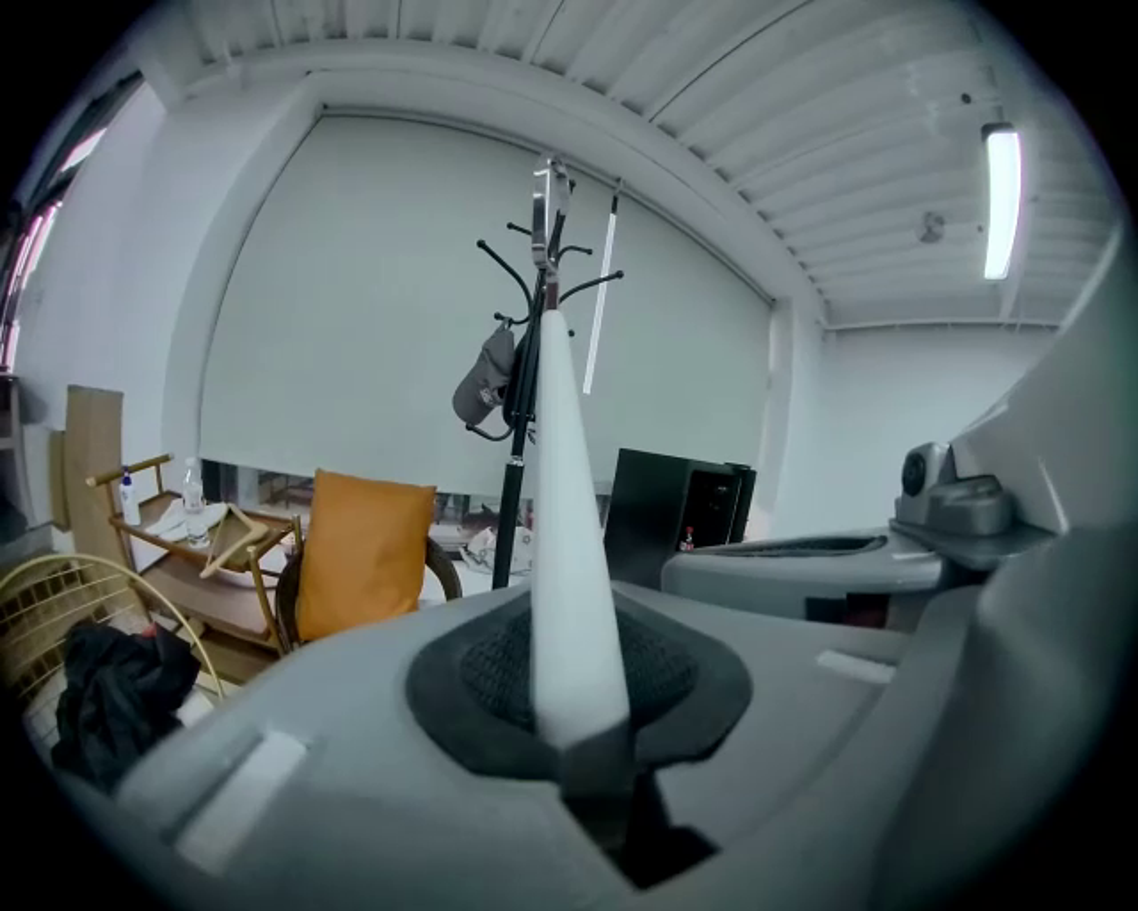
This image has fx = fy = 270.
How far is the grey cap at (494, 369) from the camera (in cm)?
73.7
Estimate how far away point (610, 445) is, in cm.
136.6
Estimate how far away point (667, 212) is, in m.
1.363
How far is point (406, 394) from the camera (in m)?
0.930
